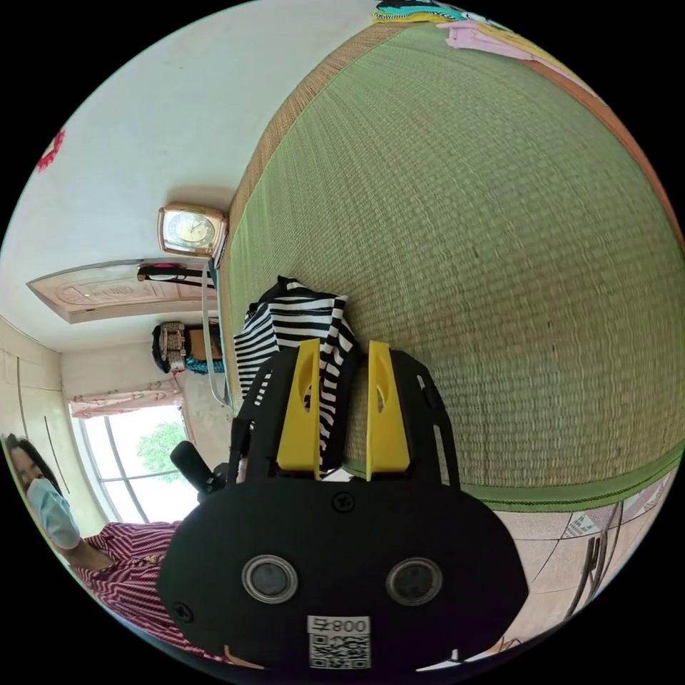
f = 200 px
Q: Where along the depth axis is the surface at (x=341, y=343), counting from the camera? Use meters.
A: 0.26 m
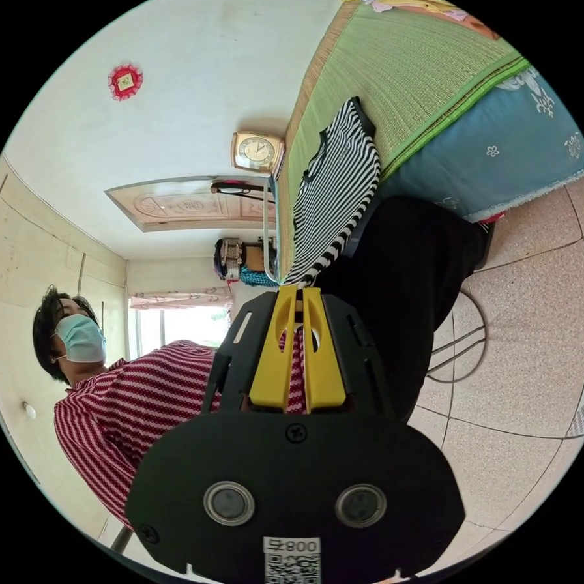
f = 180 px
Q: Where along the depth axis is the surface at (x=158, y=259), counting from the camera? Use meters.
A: 3.58 m
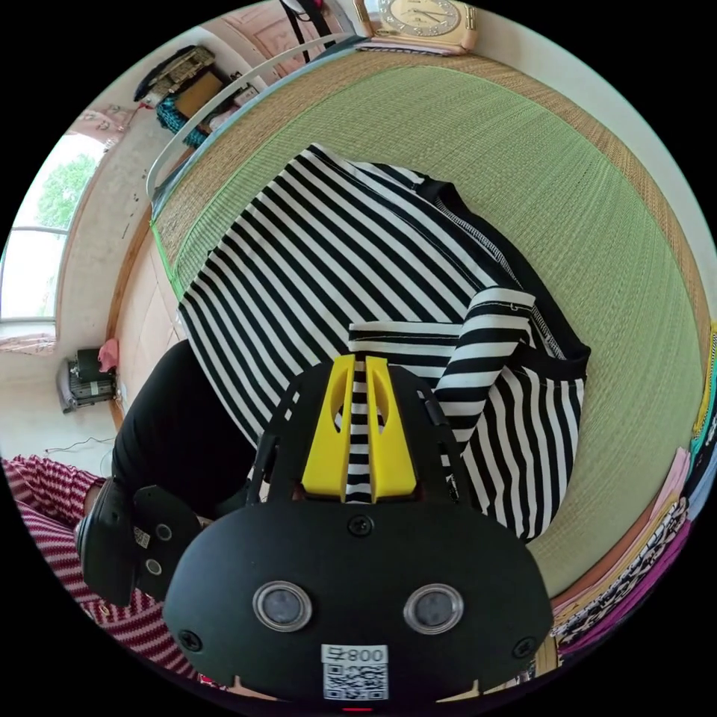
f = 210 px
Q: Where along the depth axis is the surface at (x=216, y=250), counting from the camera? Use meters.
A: 0.25 m
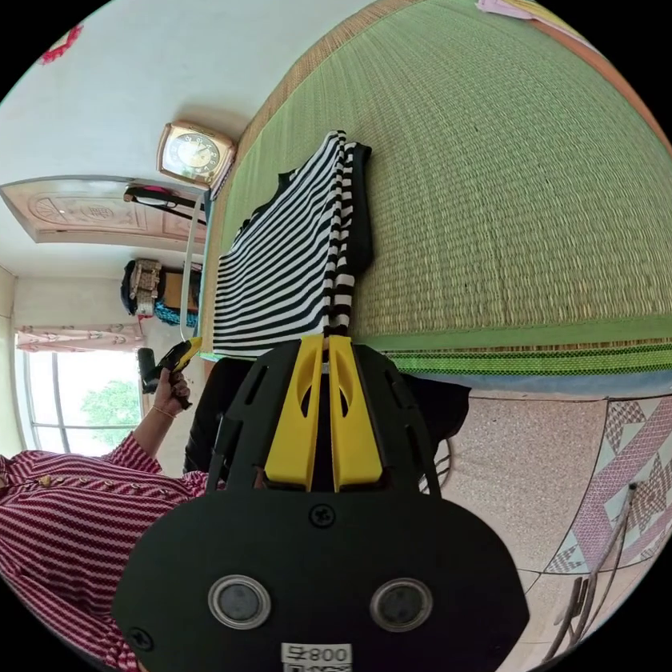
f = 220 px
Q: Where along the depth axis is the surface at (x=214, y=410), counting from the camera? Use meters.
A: 0.57 m
